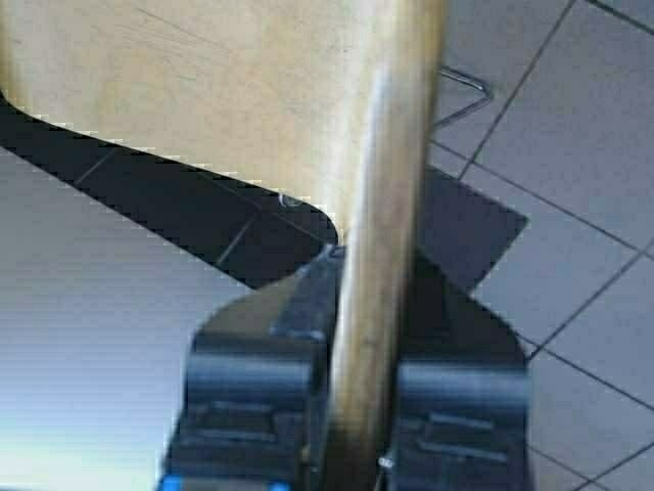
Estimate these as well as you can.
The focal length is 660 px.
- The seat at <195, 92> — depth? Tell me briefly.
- About 54 cm from the camera.
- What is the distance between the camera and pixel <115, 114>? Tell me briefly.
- About 58 cm.
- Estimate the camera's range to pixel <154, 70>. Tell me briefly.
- Its depth is about 53 cm.
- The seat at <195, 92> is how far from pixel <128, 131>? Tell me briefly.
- roughly 9 cm
